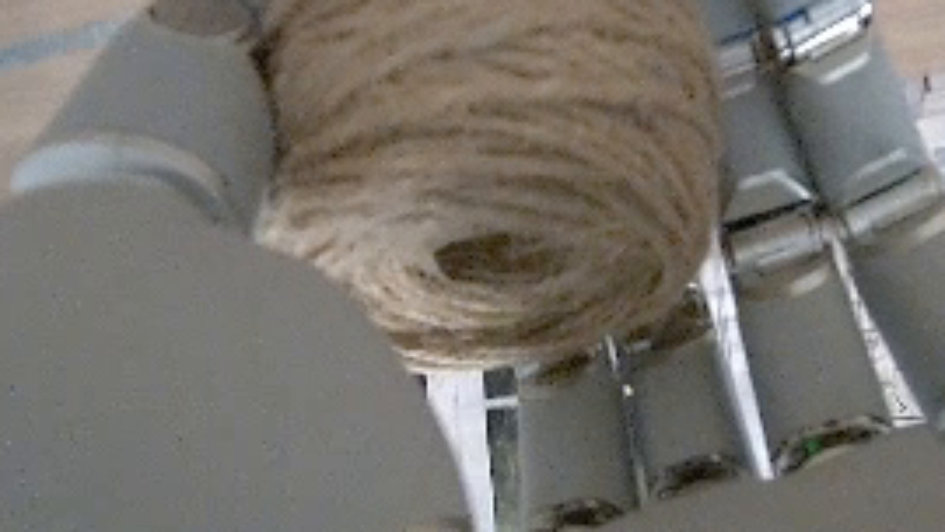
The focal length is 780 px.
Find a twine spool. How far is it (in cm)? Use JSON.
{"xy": [488, 43], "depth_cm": 8.7}
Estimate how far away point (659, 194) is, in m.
0.094
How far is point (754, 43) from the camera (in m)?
0.117
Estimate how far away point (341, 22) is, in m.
0.091
